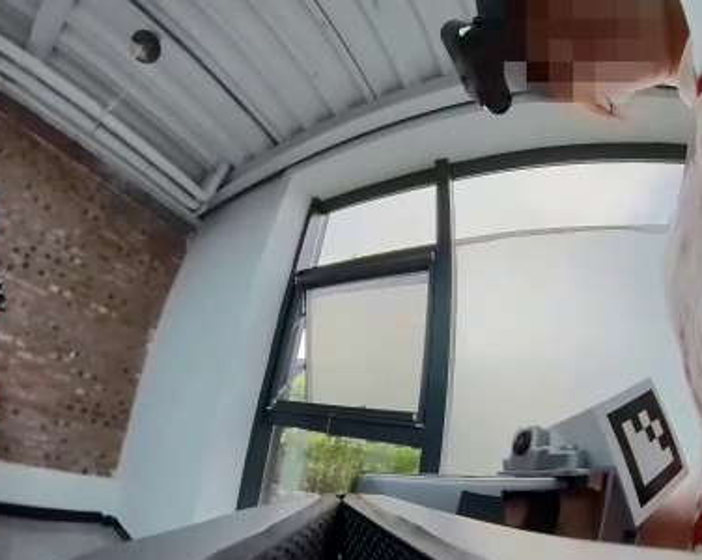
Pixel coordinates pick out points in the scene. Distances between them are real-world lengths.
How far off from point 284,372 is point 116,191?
6.426 feet

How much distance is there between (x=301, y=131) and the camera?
2.049m

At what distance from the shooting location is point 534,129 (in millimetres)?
1403

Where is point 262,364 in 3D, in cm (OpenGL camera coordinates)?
(-48.8, -45.2, -143.5)

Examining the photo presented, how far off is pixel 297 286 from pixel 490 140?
141.7 centimetres

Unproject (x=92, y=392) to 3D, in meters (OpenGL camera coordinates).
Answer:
(-1.784, -0.665, -1.377)

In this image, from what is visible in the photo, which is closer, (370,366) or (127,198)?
(370,366)

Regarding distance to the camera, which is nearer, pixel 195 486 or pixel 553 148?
pixel 195 486

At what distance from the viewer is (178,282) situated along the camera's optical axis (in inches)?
83.03

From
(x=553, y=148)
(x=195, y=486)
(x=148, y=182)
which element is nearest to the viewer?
(x=195, y=486)

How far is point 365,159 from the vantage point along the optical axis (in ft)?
5.906

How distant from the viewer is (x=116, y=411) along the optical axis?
148.0cm

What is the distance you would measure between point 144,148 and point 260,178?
86.3cm

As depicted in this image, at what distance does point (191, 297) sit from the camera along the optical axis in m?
1.827

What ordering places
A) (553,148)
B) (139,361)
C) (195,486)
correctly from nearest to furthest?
(195,486) < (553,148) < (139,361)

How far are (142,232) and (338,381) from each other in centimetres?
197.2

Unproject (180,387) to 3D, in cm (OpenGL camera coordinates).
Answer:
(-99.4, -57.8, -136.9)

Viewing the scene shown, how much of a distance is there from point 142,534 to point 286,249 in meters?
1.962

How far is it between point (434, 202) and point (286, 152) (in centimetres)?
105.2

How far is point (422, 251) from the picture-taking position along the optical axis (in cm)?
141.2

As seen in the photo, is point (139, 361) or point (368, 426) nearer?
point (368, 426)

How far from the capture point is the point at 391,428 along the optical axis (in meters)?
1.005

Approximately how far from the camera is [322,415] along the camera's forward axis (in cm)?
117.0
